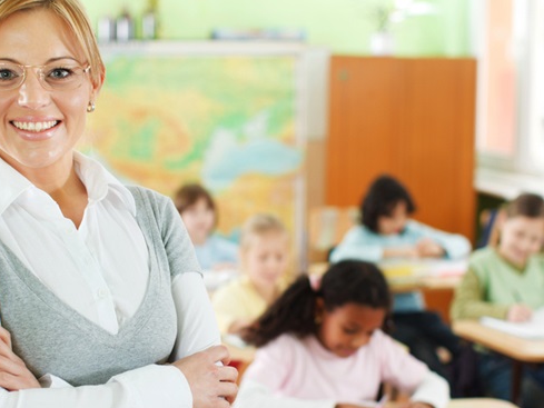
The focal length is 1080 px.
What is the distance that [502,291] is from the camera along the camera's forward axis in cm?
421

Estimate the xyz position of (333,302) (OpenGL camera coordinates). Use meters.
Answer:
(0.16, -0.26, -2.86)

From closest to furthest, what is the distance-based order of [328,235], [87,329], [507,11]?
[87,329] → [328,235] → [507,11]

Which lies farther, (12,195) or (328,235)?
(328,235)

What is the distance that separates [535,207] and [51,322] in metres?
3.21

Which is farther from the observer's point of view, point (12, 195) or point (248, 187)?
point (248, 187)

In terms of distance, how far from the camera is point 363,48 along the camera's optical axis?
7.18 m

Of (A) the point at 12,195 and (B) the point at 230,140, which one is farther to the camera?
(B) the point at 230,140

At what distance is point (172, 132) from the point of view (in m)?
6.38

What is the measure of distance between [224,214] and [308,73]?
112 cm

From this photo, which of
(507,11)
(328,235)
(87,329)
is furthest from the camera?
(507,11)

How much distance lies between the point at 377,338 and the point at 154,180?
3.56m

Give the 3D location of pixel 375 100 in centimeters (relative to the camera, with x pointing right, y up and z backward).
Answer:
(63, 63, -658)

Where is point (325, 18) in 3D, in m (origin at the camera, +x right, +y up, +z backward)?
(0.35, 1.21, -7.09)

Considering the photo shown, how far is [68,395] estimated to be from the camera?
4.33 feet

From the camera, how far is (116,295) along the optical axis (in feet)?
4.67

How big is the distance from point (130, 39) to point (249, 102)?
802 millimetres

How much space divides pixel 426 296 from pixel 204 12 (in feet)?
7.41

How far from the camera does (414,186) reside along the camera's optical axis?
6696 millimetres

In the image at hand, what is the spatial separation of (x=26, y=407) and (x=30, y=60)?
45 centimetres

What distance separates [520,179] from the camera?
665 centimetres

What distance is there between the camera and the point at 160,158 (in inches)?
251

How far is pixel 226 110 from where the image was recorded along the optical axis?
6413mm
